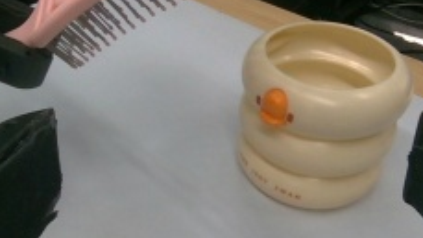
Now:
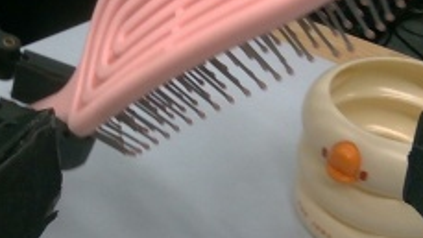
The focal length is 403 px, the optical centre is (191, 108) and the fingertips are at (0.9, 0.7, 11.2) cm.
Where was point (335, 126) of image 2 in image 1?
[267, 76]
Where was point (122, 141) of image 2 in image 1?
[72, 56]
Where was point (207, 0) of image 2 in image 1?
out of view
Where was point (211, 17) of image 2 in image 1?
out of view
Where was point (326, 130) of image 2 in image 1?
[259, 80]
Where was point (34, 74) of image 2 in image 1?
[0, 10]
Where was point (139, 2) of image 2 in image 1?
out of view
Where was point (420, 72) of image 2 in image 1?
[346, 35]
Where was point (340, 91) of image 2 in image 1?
[278, 53]
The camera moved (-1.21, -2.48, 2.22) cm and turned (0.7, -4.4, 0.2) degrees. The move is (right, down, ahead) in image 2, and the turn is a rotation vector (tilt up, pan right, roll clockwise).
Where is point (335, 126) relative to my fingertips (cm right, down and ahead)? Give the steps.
Same point in image 1: (267, 76)
Lens distortion: small
With the camera's turn undone = (267, 76) rotated by (-0.7, 4.4, -0.2) degrees = (299, 80)
Disparity in y = 80 - 126 = -46 px
Pixels from centre = 80 - 108 = -28 px
Depth = (focal length * move down - pixels from centre * move ahead) / disparity = (403 * (-2.48) - (-28) * 2.22) / (-46) = (-999.44 - (-62.16)) / (-46) = -937.28 / (-46) = 20.4 cm
Right of the camera = (x - centre x) * depth / focal length = (335 - 191) * 20.4 / 403 = 7.3 cm
Down from the camera = (y - centre y) * depth / focal length = (126 - 108) * 20.4 / 403 = 0.9 cm
From the fingertips = (right, down, depth) - fingertips = (7.3, 0.9, 20.4) - (0.9, 0.7, 11.2) = (6.4, 0.2, 9.2) cm
If I closed now, would that point be between the fingertips? no
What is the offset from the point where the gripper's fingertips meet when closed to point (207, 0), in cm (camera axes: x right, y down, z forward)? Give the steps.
Same point in image 1: out of view, so can't triangulate
Estimated depth ≈ 10.4 cm
Right of the camera = (x - centre x) * depth / focal length = (207 - 191) * 10.4 / 403 = 0.4 cm
Down from the camera = (y - centre y) * depth / focal length = (0 - 108) * 10.4 / 403 = -2.8 cm
From the fingertips = (right, down, depth) - fingertips = (0.4, -2.8, 10.4) - (0.9, 0.7, 11.2) = (-0.5, -3.5, -0.8) cm
If I closed now, would that point be between the fingertips? no
